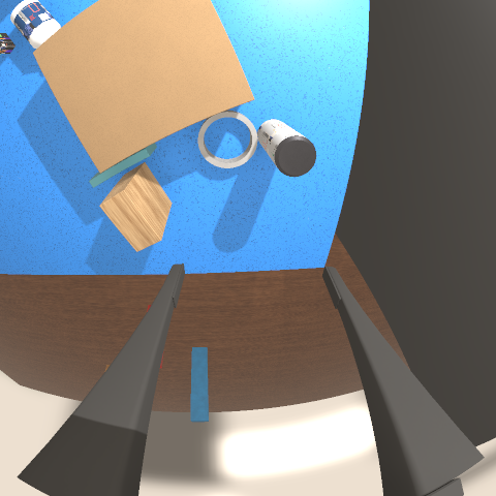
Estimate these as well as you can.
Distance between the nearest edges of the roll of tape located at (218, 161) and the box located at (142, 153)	0.071 meters
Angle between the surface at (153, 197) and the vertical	0 deg
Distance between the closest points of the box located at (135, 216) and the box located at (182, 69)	0.033 meters
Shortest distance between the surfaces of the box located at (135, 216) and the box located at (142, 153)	0.014 meters
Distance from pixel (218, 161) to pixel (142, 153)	0.121 meters
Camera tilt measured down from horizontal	51 deg
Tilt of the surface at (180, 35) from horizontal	0 deg
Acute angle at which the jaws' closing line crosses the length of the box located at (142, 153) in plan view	22 deg
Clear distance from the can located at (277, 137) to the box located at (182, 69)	0.052 meters
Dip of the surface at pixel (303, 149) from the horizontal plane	0 deg
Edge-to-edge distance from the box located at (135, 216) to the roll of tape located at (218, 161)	0.097 meters
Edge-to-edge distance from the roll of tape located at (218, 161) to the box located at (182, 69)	0.008 meters
